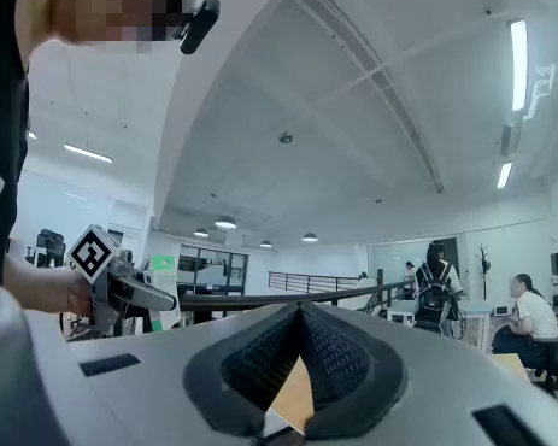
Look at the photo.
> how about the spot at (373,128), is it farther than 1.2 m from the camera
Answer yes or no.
Yes.
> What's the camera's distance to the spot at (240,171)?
4.15 m.
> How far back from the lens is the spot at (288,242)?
6.73 m.
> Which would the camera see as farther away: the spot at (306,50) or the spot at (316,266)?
The spot at (316,266).
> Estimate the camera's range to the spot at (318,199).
5.26 m.
